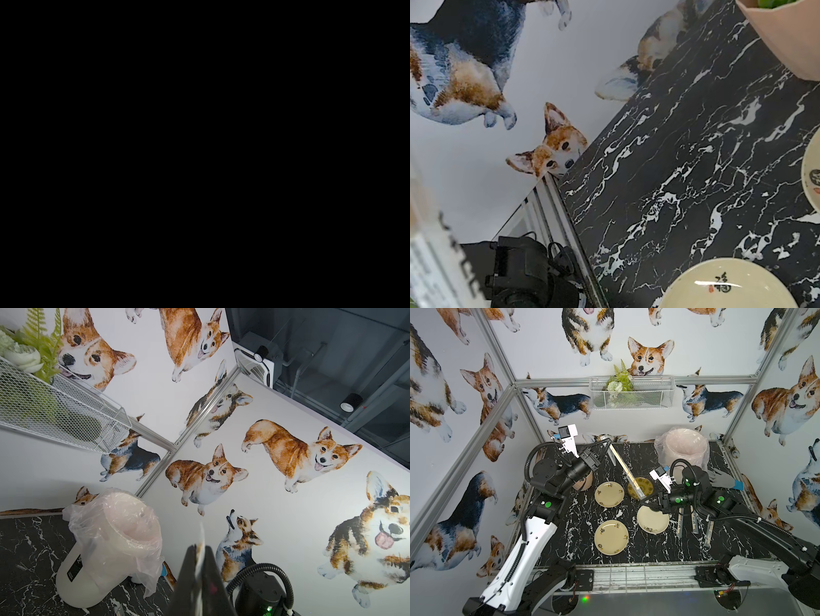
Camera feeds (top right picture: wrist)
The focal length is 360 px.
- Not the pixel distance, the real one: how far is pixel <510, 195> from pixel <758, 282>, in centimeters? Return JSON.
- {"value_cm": 53.2}
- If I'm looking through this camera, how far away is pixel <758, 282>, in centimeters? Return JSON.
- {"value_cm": 34.7}
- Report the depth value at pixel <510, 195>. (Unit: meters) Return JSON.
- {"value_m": 0.738}
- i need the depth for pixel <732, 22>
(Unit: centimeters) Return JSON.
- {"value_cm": 59.7}
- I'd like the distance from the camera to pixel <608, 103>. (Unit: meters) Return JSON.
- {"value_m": 0.728}
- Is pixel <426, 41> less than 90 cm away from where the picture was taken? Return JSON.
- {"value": true}
